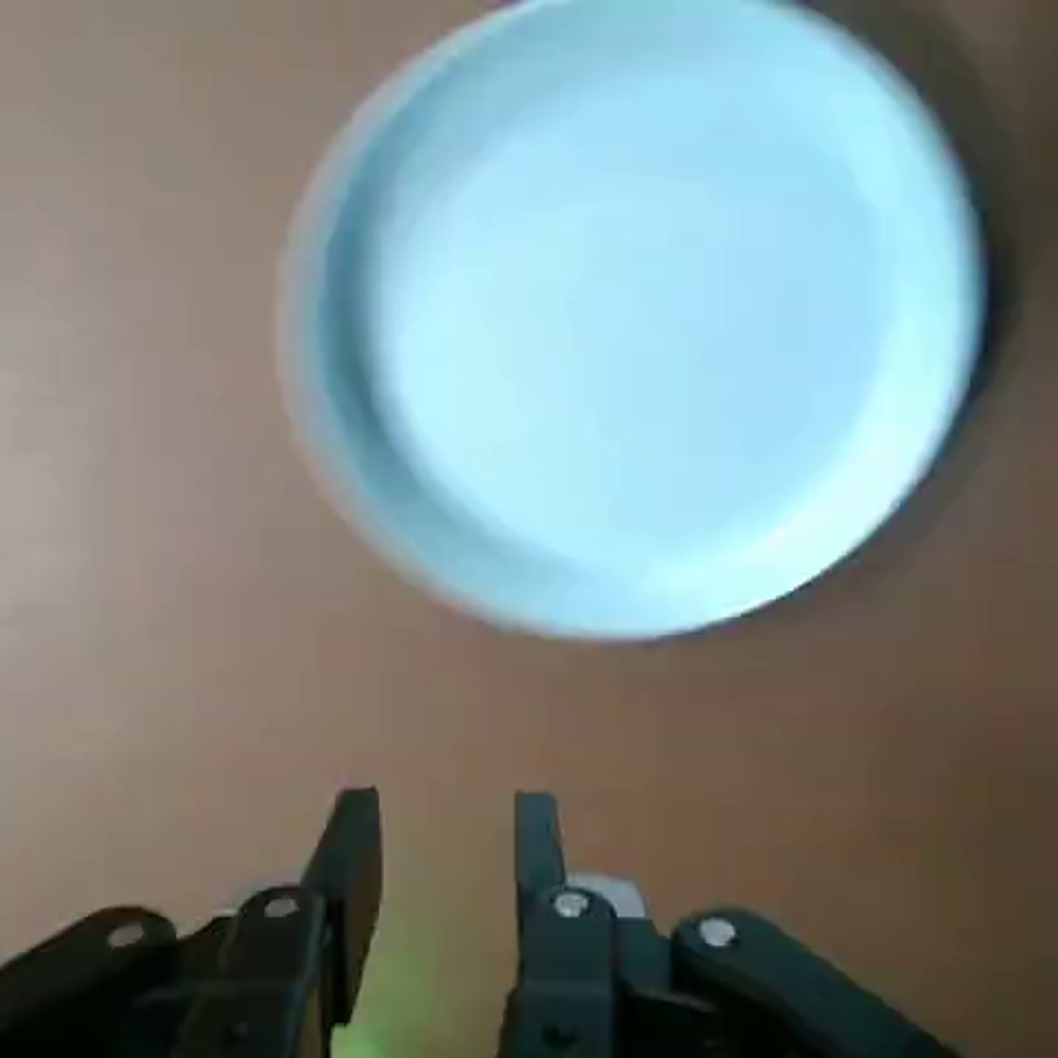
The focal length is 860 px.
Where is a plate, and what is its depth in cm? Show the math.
Position in the image: (640, 307)
Opposite edges: (283, 319), (984, 319)
Apparent size = 984 − 283 = 701 px
Physical size ≈ 19.7 cm
Distance = focal length × physical size ÷ apparent size = 860 × 19.7 ÷ 701 = 24.2 cm
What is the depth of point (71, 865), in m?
0.39
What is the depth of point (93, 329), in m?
0.26
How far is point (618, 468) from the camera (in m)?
0.26
